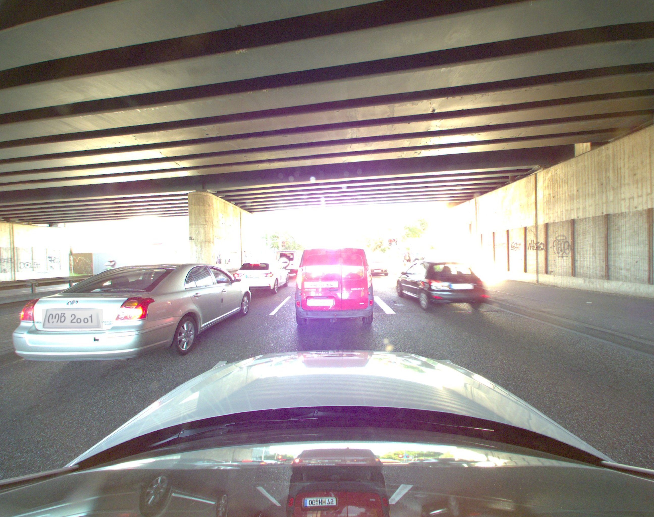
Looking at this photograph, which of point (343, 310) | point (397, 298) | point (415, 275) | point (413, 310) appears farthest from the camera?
point (397, 298)

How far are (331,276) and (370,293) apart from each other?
0.90 metres

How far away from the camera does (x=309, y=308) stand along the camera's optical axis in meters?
5.17

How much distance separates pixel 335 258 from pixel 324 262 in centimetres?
25

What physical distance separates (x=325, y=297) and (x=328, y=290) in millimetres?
172

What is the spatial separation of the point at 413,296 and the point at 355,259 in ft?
12.2

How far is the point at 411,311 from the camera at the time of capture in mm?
6785

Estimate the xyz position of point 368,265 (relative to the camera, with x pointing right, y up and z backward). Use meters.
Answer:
(0.78, -0.17, -5.28)

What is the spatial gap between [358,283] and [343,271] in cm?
43

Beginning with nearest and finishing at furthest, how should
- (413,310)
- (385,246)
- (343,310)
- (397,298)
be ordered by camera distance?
1. (343,310)
2. (413,310)
3. (397,298)
4. (385,246)

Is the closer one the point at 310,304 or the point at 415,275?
the point at 310,304

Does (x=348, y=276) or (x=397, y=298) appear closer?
(x=348, y=276)

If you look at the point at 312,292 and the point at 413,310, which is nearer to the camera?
the point at 312,292

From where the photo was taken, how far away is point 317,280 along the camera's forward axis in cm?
517

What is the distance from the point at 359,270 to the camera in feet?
17.2

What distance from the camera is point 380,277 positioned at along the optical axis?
673 inches

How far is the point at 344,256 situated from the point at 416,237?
71.5 m

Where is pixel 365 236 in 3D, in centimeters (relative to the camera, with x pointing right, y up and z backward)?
(961, 568, -7001)

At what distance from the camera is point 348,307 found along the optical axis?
5155 mm

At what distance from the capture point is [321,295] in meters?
5.17

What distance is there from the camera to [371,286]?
516 cm

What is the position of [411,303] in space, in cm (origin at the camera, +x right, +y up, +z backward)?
(261, -148, -796)

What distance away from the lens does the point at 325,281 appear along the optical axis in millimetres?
5180
